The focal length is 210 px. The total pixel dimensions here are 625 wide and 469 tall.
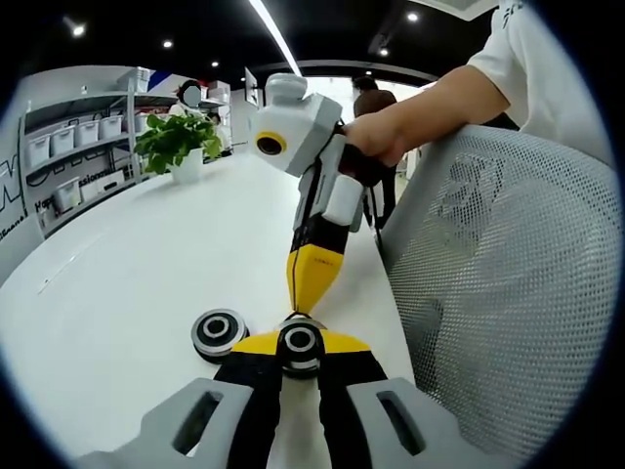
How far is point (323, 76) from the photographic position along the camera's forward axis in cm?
426.9

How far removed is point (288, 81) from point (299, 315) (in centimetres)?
18.3

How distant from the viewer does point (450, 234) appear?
0.531ft

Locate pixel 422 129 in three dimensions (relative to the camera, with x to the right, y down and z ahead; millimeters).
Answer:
(122, -117, 176)

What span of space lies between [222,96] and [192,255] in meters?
4.62

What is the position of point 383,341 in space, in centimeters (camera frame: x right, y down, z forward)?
(5.6, 7.8, 13.5)

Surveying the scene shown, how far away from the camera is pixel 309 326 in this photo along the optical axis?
12.7 cm

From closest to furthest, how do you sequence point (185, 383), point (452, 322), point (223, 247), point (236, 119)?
point (185, 383) < point (452, 322) < point (223, 247) < point (236, 119)

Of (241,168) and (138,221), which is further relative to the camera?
(241,168)

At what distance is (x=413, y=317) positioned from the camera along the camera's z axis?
0.16 m

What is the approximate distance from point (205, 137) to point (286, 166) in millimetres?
653

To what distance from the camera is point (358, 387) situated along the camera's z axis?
0.181 ft

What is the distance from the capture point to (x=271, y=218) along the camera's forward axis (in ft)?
1.12

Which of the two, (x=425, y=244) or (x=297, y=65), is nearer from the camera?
(x=425, y=244)

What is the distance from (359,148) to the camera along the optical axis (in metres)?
0.17

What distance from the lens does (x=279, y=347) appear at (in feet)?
0.34

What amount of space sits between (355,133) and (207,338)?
0.679ft

